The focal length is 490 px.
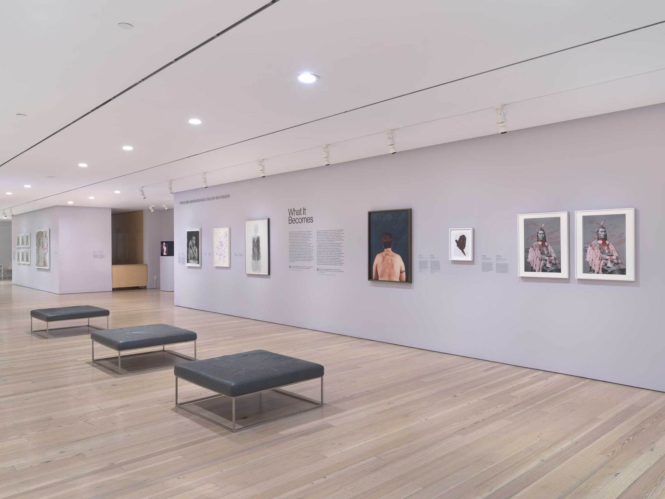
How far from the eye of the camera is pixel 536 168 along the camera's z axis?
6.79 meters

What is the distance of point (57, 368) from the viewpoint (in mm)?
7098

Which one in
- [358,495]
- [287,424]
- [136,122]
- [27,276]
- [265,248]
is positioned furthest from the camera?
[27,276]

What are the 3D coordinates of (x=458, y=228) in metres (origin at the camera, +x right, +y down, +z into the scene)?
(1.99, -0.33, 7.68)

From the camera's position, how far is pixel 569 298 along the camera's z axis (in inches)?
254

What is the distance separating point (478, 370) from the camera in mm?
6801

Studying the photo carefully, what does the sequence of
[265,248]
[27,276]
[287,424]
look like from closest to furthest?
[287,424]
[265,248]
[27,276]

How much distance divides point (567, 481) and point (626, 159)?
164 inches

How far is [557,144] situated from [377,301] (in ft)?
13.2

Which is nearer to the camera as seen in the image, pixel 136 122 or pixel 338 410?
pixel 338 410

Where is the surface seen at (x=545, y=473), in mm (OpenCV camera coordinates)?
(1625, 1706, 3699)

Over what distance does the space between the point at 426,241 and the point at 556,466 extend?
4718 mm

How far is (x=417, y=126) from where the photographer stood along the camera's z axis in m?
6.90

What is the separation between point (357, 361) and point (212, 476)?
3881 mm

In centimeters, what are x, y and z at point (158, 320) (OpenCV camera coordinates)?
(-419, 171, 1172)

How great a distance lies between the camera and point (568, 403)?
533 cm

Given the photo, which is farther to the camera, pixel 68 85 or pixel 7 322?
pixel 7 322

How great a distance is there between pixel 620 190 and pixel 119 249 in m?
23.0

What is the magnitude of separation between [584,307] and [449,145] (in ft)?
10.5

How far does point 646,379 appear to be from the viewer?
5.82m

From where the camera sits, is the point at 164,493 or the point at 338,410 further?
the point at 338,410

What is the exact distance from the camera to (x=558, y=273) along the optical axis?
21.4 feet

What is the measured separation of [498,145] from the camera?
23.7ft
